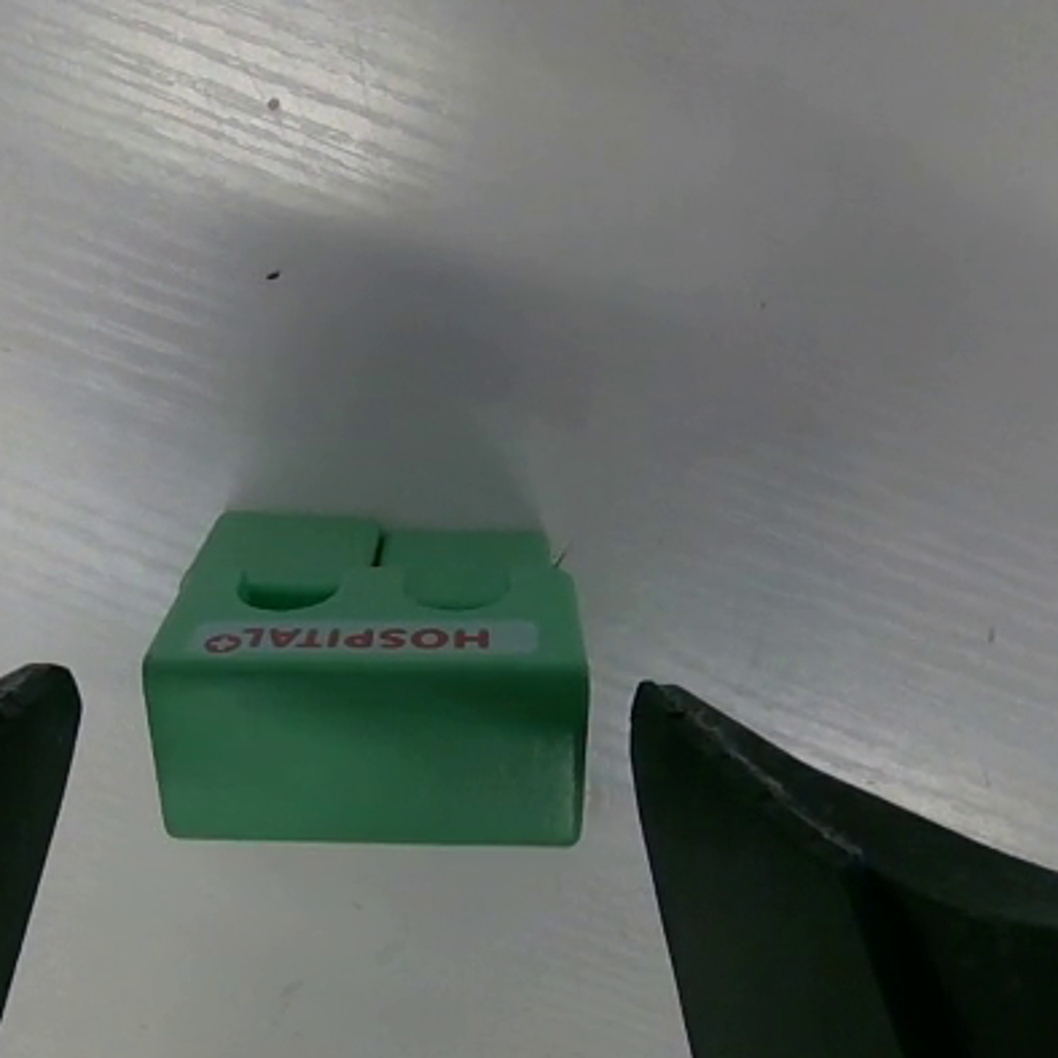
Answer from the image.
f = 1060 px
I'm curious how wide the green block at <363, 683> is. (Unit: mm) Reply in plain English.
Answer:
It measures about 58 mm.
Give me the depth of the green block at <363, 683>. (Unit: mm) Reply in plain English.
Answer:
I'd say 137 mm.
